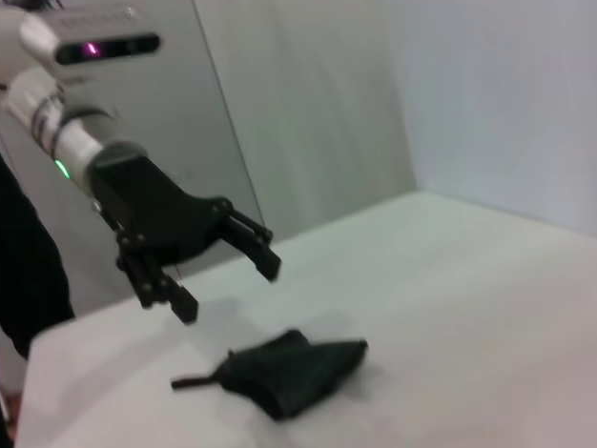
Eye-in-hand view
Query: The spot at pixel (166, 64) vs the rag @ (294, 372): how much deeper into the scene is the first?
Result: 146.7 cm
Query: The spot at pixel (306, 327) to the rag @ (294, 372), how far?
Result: 12.0 cm
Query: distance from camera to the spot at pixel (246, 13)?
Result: 162.8 cm
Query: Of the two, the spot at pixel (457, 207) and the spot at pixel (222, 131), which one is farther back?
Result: the spot at pixel (222, 131)
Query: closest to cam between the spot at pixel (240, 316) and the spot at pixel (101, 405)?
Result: the spot at pixel (101, 405)
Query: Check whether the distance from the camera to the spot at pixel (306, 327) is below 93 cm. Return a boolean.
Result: true
